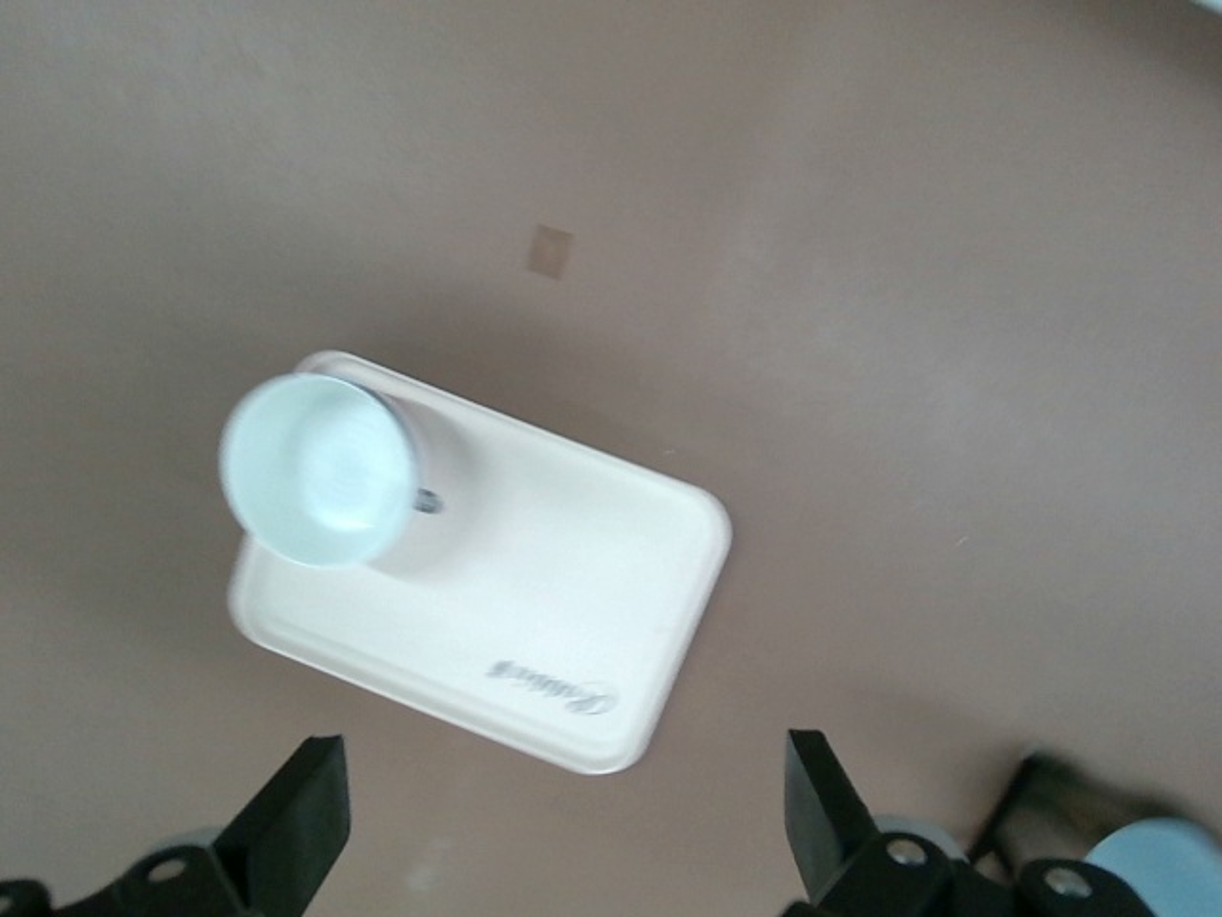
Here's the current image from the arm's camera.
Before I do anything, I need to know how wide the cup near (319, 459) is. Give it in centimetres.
12.4
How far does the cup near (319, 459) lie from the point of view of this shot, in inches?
19.0
